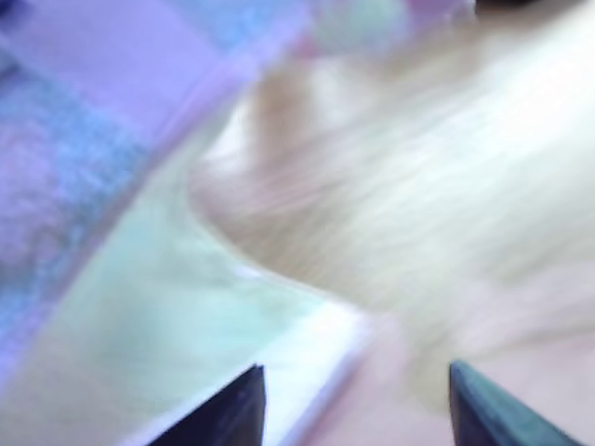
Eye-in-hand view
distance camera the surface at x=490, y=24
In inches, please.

21.4

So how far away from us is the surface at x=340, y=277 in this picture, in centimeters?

30.8

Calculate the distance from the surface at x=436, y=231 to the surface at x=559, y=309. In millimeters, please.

76

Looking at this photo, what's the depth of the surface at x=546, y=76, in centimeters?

46.0

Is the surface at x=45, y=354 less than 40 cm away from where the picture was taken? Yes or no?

Yes

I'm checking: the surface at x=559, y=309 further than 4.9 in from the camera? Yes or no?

Yes

